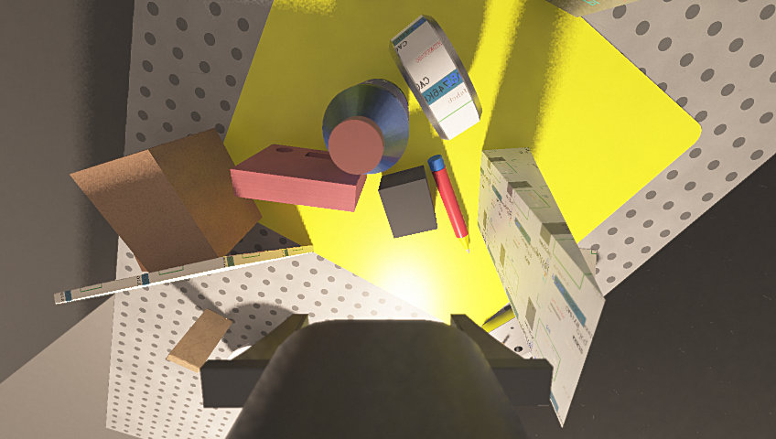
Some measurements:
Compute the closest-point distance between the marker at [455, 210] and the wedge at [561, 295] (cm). 1 cm
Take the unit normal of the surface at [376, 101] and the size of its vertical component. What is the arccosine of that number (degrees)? 59 degrees
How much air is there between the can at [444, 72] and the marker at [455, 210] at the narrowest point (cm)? 3 cm
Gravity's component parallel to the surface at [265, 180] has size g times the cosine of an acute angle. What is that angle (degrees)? 90 degrees
